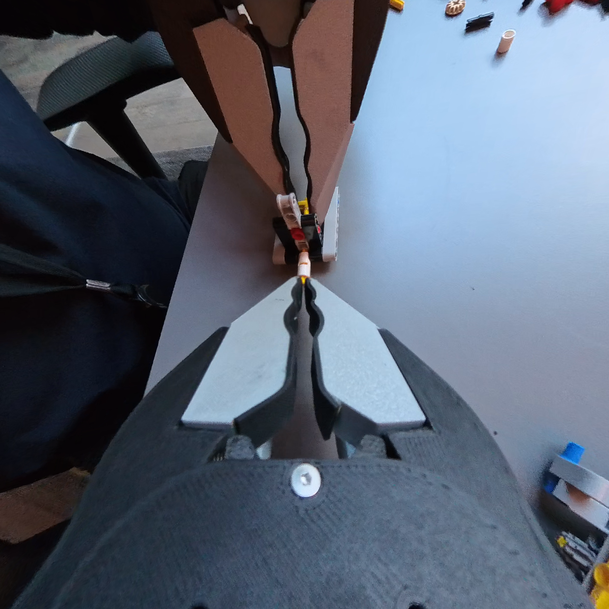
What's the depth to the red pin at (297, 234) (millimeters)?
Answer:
around 141 mm
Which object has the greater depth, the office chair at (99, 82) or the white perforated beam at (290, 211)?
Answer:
the office chair
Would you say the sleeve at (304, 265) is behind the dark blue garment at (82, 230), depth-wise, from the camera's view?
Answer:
no
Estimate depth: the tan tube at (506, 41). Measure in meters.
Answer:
around 0.165 m
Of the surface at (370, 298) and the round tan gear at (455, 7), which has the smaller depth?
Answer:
the surface at (370, 298)
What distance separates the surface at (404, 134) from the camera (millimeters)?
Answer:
around 175 mm
